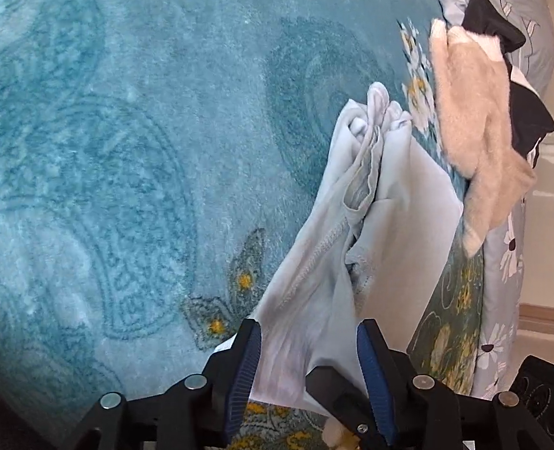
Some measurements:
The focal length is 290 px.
[request] What's the depth to point <421, 73>? Roughly is fine.
[reply] ~33 cm
[request] As seen in the photo, which lies farther from the camera: point <133, 148> or point <332, 86>?
[reply] point <332, 86>
[request] Need to know the nearer one: point <131, 348> or point <238, 397>.
[reply] point <238, 397>
[request] Please tell me the depth of point <115, 329> as seen from the camera. Roughly is fine.
[reply] ~11 cm
[request] What's the camera's distance to point <240, 313>? Roughly is fine.
[reply] ~15 cm
[request] How far apart are point <238, 397> and point <421, 73> in real space, point to point? Roughly is fine.
[reply] ~42 cm
[request] Judging from the image, how far is point <332, 86> from point <133, 148>? Roughly is fine.
[reply] ~15 cm
